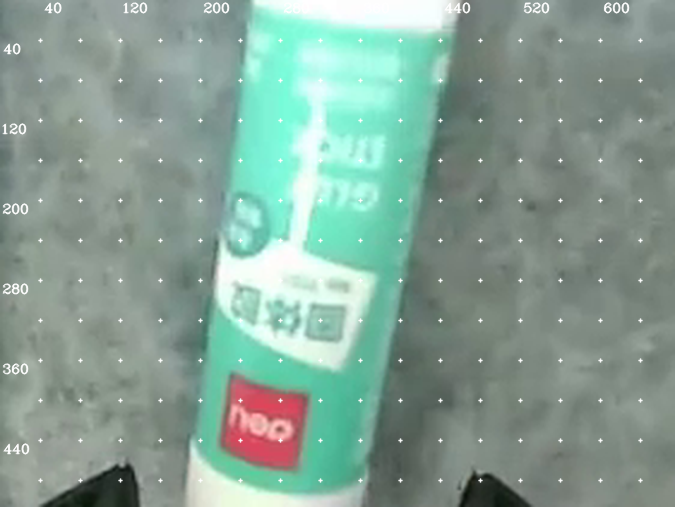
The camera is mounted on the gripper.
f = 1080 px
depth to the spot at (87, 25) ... 11.8 cm
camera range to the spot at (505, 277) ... 13.1 cm
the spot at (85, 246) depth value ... 12.4 cm
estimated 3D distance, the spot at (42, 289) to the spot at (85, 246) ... 0.7 cm
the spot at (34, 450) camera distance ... 13.0 cm
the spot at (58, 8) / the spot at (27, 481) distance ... 5.7 cm
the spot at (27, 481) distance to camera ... 13.1 cm
